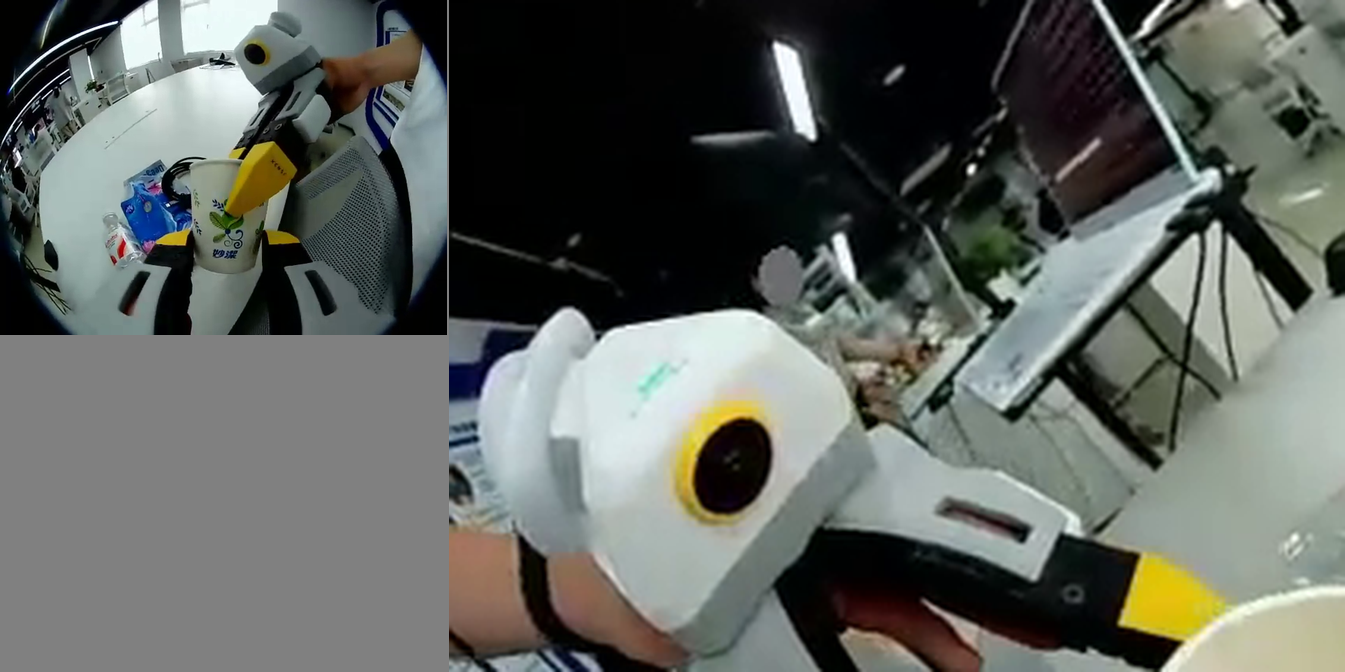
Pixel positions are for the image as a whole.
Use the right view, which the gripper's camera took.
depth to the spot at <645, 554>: 13.4 centimetres.
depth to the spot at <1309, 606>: 9.3 centimetres.
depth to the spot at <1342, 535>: 20.8 centimetres.
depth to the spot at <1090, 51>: 52.4 centimetres.
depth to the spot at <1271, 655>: 9.9 centimetres.
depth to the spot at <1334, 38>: 289.2 centimetres.
